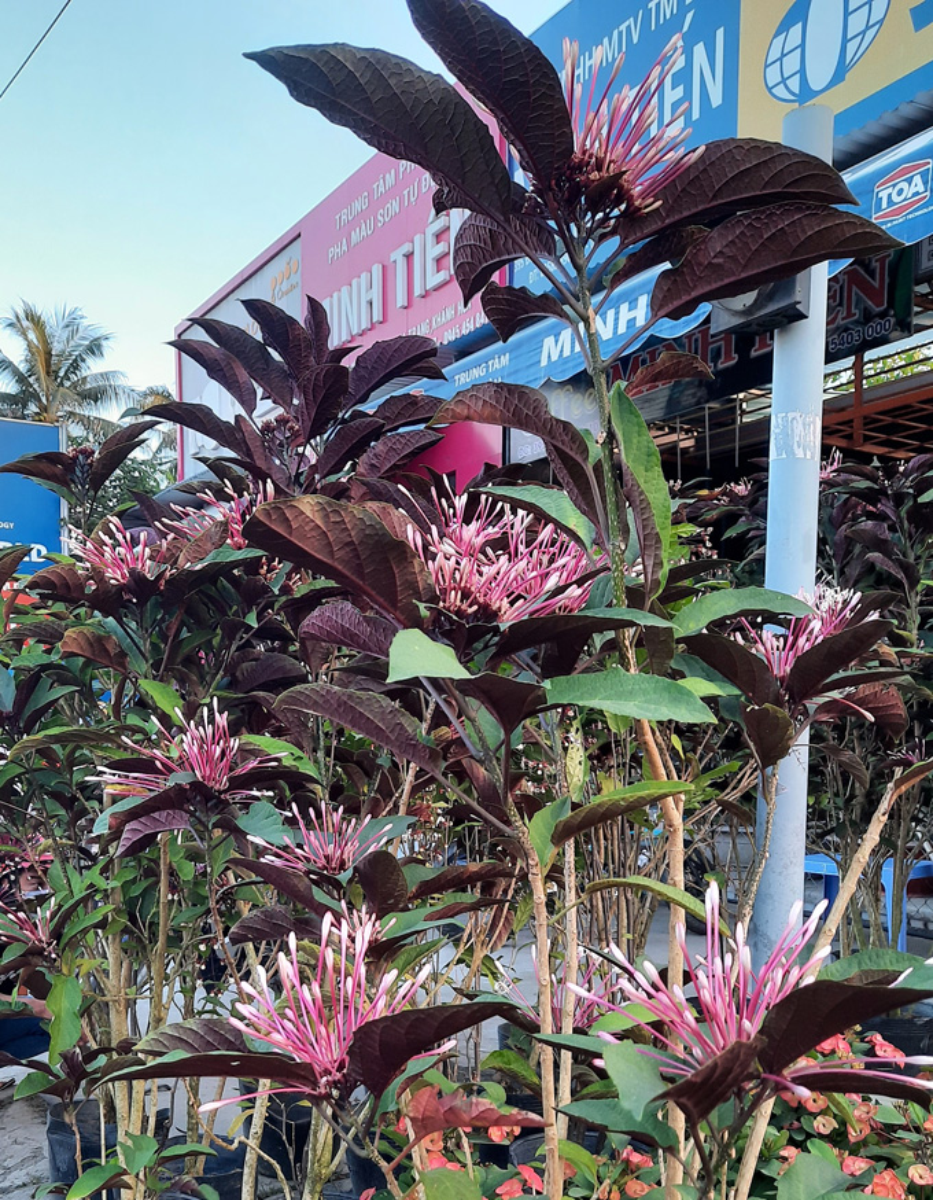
how far away is the green leaf at pixel (642, 468) from the camera in this shot
Reply in plain English.
Looks like 96.2 cm.

how far away is the dark purple leaf at pixel (398, 114) from the camera in this shot
Reply in plain English.
Looks like 95.5 cm.

how far away is point (707, 199) from the camera in this shot
Reply in plain English.
Looks like 100.2 cm.

how far away is point (561, 148) from the camera in this shot
Reply in plain English.
Looks like 96.7 cm.

how far away is point (790, 180) from the camera in this shot
Reply in plain English.
Looks like 98.5 cm.

how far away is point (371, 545) from the camera in this shot
Reply in plain English.
Looks like 91.6 cm.

